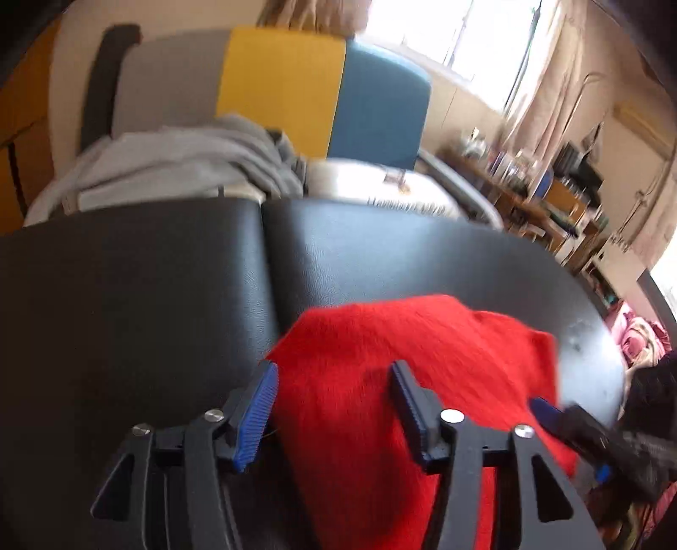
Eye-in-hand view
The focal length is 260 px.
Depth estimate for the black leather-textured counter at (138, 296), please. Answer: 0.175 metres from the camera.
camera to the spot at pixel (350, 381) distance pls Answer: It's about 0.120 metres away.
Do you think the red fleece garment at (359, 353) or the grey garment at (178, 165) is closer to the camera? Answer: The red fleece garment is nearer.
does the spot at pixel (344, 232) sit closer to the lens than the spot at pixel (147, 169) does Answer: Yes.
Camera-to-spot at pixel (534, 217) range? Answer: Maybe 1.087 metres.
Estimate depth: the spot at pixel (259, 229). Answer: 0.271 metres or so.
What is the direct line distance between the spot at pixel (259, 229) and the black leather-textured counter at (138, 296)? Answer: Best guess: 0.145 metres.
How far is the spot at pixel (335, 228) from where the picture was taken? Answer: Roughly 0.304 metres.
